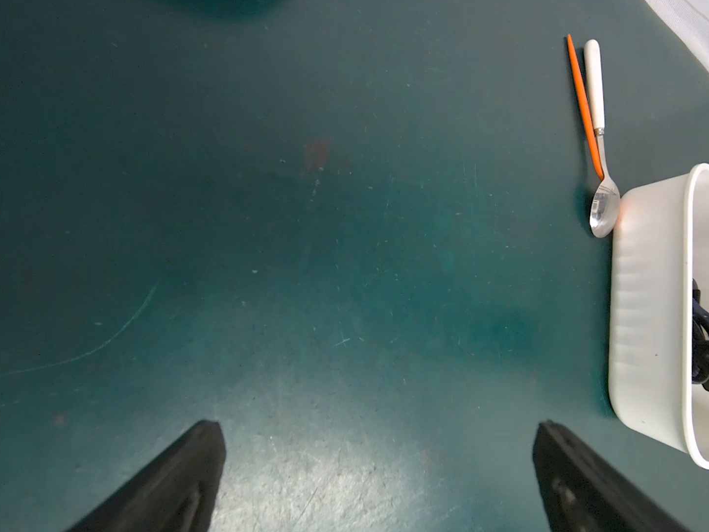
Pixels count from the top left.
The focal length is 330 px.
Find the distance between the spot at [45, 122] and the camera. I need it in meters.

0.134 m

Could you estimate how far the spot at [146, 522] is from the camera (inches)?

2.8 in

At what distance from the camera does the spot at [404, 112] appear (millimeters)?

205 mm

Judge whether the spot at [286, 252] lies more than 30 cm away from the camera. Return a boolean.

False

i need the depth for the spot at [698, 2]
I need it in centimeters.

37.7 cm

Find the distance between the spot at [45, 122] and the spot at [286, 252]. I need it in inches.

4.0 in

